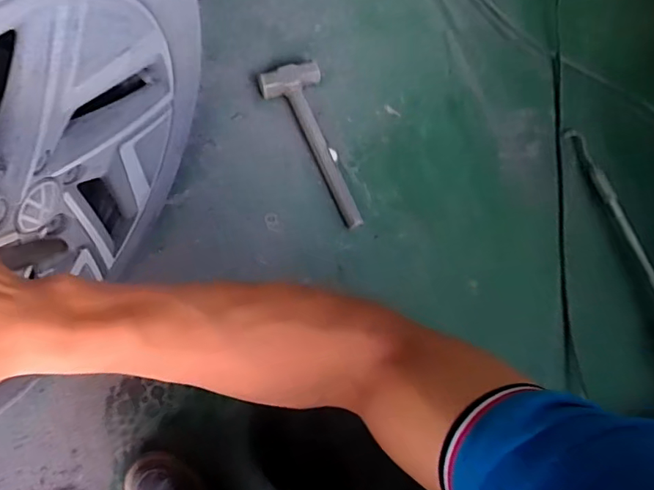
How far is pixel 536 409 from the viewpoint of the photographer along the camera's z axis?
10.83 inches

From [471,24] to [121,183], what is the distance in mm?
754

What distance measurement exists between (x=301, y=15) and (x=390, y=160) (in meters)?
0.34

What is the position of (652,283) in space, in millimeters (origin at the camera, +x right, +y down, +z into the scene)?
(524, 62, 857)

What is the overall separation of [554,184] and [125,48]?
77.0 centimetres

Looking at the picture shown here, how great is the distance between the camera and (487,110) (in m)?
0.99

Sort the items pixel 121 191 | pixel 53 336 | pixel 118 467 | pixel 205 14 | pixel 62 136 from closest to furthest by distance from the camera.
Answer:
pixel 53 336 < pixel 62 136 < pixel 121 191 < pixel 118 467 < pixel 205 14

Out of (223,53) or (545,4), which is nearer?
(223,53)

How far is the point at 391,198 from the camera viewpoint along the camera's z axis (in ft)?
3.04

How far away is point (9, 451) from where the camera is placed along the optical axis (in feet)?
2.42

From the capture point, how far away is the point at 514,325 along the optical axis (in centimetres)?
90.0

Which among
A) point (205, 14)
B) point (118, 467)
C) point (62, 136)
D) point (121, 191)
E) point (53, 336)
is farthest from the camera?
point (205, 14)

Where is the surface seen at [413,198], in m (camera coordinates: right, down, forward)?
(0.156, -0.085, 0.933)

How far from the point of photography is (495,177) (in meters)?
0.97

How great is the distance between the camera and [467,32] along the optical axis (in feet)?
3.37

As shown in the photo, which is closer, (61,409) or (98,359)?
(98,359)

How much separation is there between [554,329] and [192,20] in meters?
0.73

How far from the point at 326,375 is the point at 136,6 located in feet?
1.29

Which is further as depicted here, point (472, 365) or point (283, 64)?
point (283, 64)

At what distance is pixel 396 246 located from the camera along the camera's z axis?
0.91 metres

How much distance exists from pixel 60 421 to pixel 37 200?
1.442 ft

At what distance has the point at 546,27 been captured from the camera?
105.5 cm

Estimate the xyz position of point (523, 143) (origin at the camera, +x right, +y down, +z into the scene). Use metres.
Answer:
(0.367, -0.191, 0.977)
